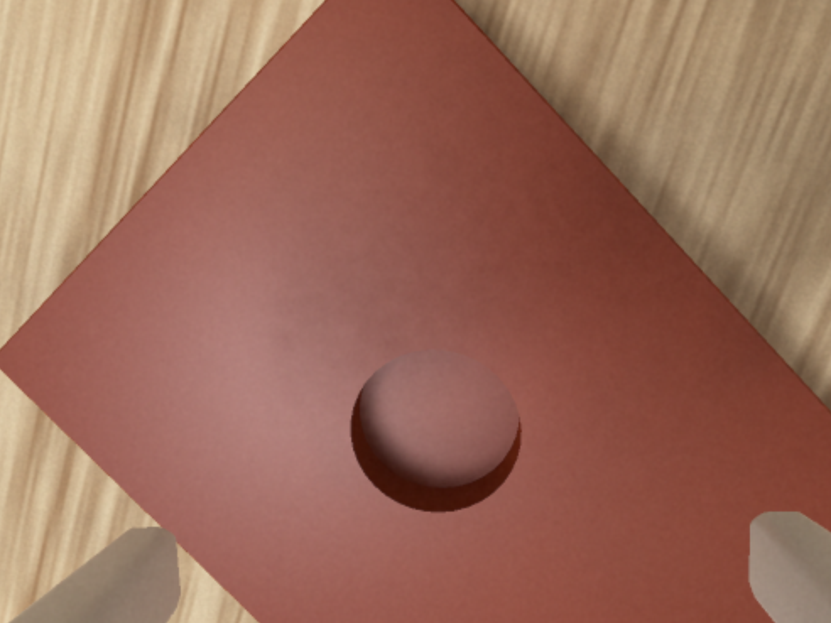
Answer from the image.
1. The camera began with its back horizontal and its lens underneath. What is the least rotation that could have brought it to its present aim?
roughly 13 degrees
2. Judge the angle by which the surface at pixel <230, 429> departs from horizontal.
roughly 0 degrees
